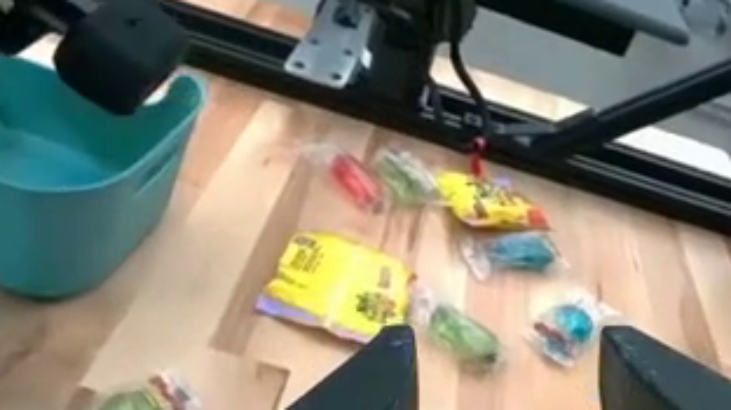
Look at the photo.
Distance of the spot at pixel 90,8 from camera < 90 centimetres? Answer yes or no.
Yes

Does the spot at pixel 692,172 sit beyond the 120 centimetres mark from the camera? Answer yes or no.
No

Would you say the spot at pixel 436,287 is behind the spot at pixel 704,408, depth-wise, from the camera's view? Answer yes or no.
Yes

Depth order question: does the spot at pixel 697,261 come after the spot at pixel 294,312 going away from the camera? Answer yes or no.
Yes

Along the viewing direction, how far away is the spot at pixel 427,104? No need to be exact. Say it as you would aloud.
Sixty-three centimetres

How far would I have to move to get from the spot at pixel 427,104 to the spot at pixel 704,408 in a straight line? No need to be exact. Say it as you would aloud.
Fifty-seven centimetres

